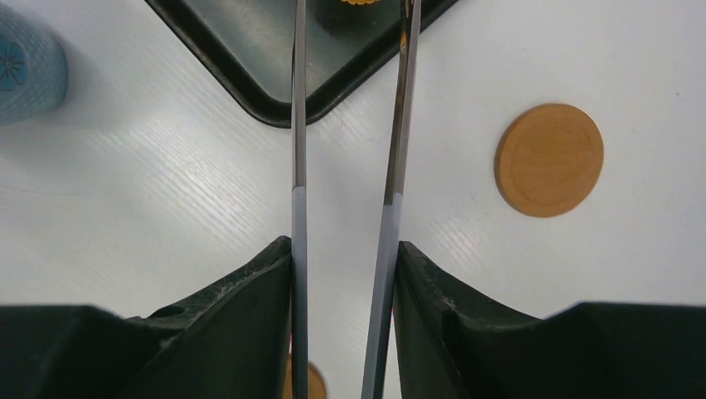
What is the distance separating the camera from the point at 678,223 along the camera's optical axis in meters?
0.315

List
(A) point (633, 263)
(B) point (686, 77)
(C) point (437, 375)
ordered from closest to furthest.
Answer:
(C) point (437, 375) < (B) point (686, 77) < (A) point (633, 263)

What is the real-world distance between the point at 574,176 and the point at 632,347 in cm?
30.0

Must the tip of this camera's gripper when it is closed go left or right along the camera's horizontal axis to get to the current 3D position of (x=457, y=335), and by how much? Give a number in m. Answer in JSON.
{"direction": "right", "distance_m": 0.020}

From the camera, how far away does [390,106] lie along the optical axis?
260 mm

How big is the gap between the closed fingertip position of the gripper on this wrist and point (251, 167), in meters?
0.134

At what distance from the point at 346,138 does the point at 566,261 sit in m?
0.220

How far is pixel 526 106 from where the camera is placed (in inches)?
10.77

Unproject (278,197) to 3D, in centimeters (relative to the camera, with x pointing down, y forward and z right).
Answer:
(0.0, 26.5, -5.3)

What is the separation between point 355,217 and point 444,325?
212 millimetres

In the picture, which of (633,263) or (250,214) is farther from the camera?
(633,263)

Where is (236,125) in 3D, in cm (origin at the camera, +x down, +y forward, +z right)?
(-5.1, 25.0, -8.0)

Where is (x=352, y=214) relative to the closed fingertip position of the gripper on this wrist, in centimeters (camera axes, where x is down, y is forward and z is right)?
(-0.6, 12.6, 0.4)

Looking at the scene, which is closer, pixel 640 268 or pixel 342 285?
pixel 342 285

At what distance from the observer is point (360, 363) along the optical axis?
0.306 m

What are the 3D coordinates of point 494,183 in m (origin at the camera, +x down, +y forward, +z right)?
(-0.012, 0.284, 0.114)

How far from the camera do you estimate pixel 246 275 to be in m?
0.097

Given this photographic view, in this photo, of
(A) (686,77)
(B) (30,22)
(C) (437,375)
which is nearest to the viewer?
(C) (437,375)

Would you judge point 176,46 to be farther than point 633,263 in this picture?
No

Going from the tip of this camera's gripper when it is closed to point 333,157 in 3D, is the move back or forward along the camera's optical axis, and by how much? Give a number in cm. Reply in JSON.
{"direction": "forward", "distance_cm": 11.4}

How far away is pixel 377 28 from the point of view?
0.809ft

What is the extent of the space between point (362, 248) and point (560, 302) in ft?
0.623

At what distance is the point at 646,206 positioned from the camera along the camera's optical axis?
0.307 metres

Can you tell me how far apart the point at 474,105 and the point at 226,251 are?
0.711ft

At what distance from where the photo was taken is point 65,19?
0.732 ft

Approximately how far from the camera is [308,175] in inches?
10.41

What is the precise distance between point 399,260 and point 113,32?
23.7 cm
